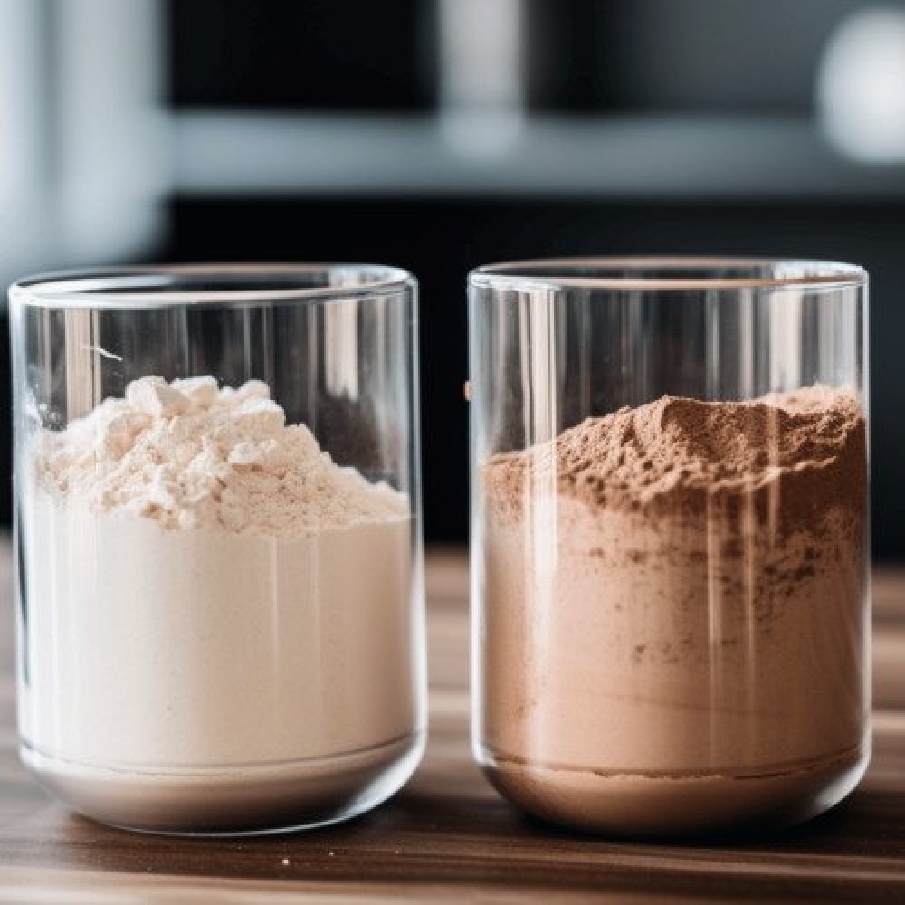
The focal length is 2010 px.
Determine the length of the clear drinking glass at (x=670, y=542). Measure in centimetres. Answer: 10.1 cm
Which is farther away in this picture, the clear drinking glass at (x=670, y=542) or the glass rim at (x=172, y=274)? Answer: the glass rim
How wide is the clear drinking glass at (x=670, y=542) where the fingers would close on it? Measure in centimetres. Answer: 6.9 cm
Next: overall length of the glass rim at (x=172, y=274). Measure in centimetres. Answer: 7.9 cm
